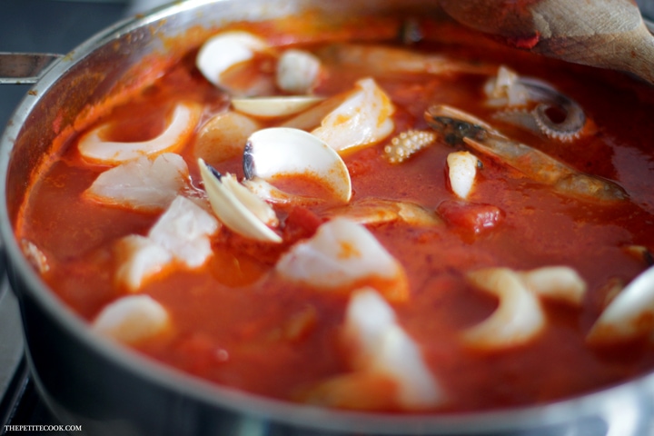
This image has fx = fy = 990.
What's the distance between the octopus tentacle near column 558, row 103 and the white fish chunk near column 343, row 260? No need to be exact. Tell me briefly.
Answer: ~17 cm
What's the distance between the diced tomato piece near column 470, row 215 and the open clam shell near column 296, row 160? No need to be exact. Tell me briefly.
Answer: ~8 cm
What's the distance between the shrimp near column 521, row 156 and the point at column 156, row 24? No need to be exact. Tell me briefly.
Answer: ~18 cm
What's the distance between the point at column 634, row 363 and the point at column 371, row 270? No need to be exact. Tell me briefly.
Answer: ~10 cm
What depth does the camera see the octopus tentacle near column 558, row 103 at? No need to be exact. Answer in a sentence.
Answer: The camera is 48 cm from the octopus tentacle near column 558, row 103.
